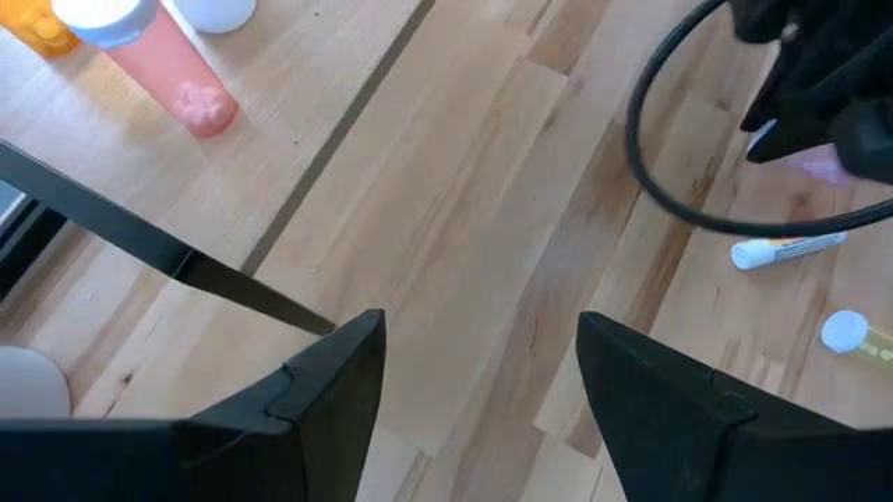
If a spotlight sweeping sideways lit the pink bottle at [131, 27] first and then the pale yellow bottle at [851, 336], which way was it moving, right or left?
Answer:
right
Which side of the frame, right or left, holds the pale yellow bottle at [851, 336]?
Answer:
right
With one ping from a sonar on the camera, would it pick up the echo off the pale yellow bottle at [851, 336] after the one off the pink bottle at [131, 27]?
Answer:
yes
